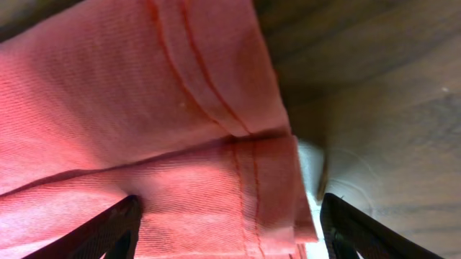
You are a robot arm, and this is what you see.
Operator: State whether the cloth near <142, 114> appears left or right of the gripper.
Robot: left
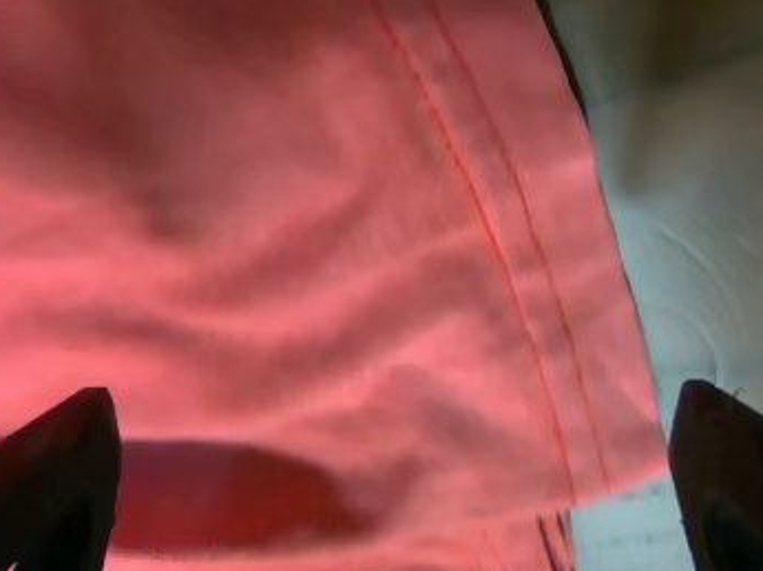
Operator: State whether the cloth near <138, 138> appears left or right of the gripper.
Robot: left
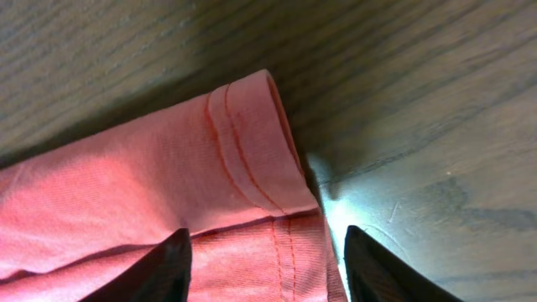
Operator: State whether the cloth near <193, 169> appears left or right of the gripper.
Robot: left
